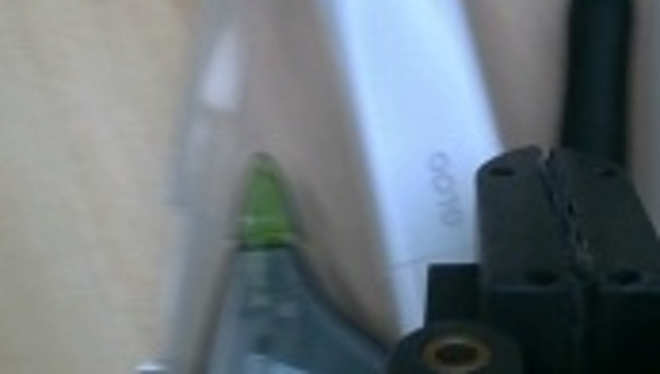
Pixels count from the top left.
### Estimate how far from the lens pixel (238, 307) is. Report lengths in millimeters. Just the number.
133

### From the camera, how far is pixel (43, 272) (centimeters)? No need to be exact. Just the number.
14

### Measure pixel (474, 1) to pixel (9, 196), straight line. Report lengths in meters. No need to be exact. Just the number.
0.08

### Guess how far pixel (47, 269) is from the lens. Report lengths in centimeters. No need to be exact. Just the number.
14

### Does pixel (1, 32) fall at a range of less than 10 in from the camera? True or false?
True

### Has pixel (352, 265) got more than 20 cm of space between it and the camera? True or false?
False

